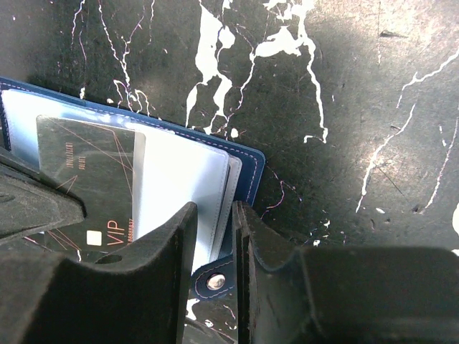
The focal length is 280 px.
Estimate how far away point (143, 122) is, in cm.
15.2
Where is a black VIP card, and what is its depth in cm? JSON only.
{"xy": [87, 158], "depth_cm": 15.0}
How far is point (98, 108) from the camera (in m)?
0.16
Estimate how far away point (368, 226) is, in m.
0.14
